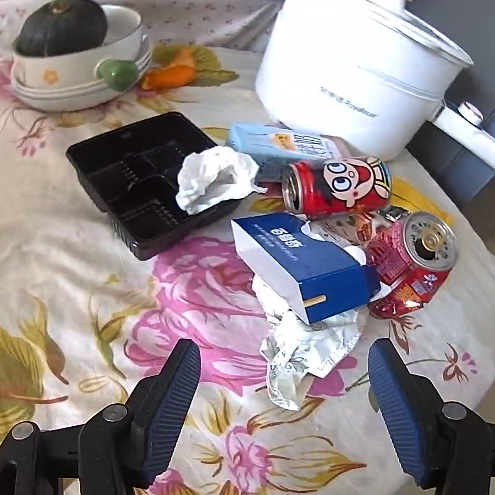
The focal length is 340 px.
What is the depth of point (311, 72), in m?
0.300
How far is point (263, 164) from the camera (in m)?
0.282
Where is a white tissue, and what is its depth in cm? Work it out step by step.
Pixel: (214, 179)
Edge pixels: (178, 189), (256, 163)
Size in the image = sqrt((256 - 178)^2 + (189 - 163)^2) = 82 px
True size ≈ 5.9 cm
Depth = focal length * true size / size in the image = 340 * 5.9 / 82 = 24.5 cm
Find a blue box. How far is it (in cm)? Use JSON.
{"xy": [302, 267], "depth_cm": 18.8}
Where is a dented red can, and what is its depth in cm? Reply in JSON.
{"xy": [412, 262], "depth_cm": 21.1}
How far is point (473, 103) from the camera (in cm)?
45.5
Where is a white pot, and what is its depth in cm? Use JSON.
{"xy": [352, 69], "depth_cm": 27.9}
